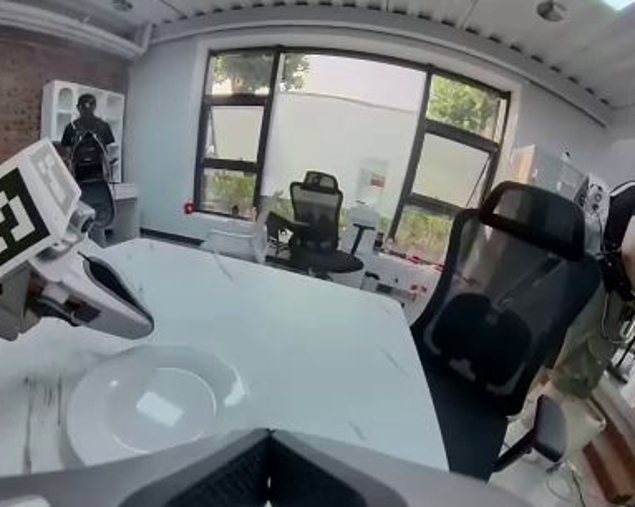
- Tell me how far into the scene pixel (181, 294) sits, measured from the camera.
(1) 0.4 m (2) 0.5 m
- 1
- When you look at this photo, can you tell me which of the two, pixel (252, 146) or pixel (416, 434), is positioned farther away from the camera that took it?
(1) pixel (416, 434) (2) pixel (252, 146)
- 2
- Pixel (131, 221) to pixel (416, 434), how far?
(1) 15.8 m (2) 3.6 m (3) 5.9 m (4) 9.7 m
- 2
- Need the closer of pixel (131, 221) and pixel (257, 290) to the camera.
(1) pixel (131, 221) (2) pixel (257, 290)
- 2
- Give the 3D distance separating pixel (252, 146) and pixel (460, 153).
(1) 1.5 m (2) 1.0 m (3) 0.6 m (4) 2.4 m
- 4
- depth of pixel (295, 154)
(1) 5.5 m (2) 1.6 m (3) 3.0 m
- 3
- Give an estimate of the distance between pixel (257, 290) and pixel (295, 154).
(1) 5.9 m (2) 2.8 m
- 2
